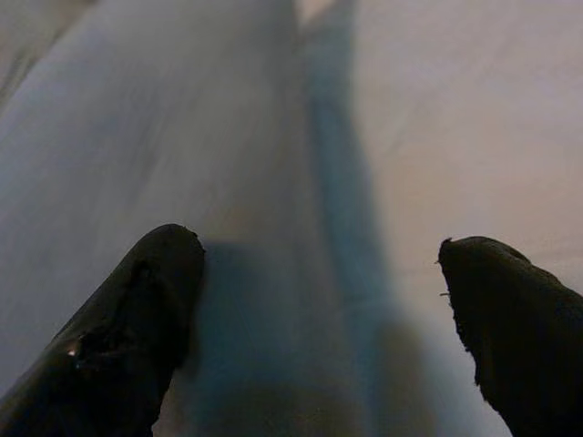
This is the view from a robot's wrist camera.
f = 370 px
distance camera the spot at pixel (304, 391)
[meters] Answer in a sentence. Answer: Looking through the camera, the spot at pixel (304, 391) is about 0.101m away.
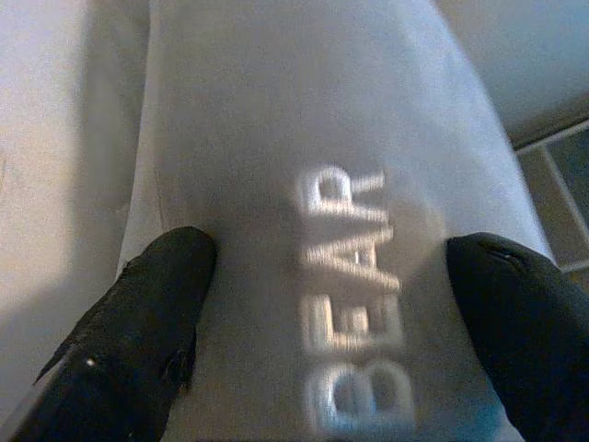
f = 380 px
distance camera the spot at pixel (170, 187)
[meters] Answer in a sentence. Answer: Looking through the camera, the spot at pixel (170, 187) is about 0.118m away.
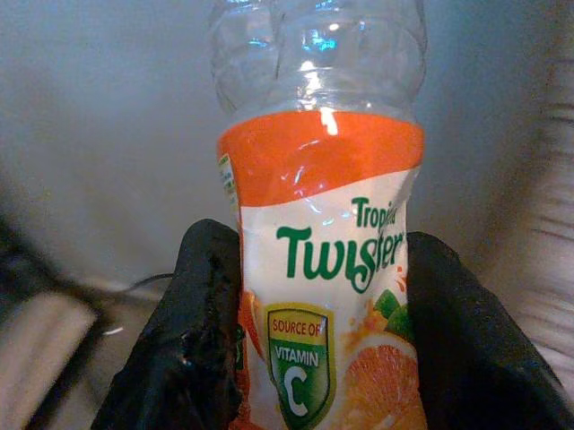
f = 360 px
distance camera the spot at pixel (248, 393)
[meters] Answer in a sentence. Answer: Looking through the camera, the spot at pixel (248, 393) is about 0.071m away.
